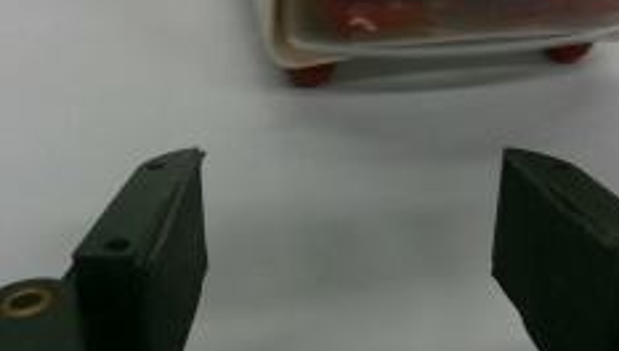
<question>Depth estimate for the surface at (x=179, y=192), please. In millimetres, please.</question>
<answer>87 millimetres</answer>
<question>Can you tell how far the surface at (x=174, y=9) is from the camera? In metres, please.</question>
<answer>0.207 metres</answer>
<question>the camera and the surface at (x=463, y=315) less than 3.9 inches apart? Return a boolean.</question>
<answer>false</answer>
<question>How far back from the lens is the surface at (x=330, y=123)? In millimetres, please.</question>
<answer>171 millimetres</answer>
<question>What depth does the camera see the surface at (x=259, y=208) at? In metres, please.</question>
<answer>0.147 metres</answer>
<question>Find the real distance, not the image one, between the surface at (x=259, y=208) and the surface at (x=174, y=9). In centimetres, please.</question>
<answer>9.8 centimetres</answer>
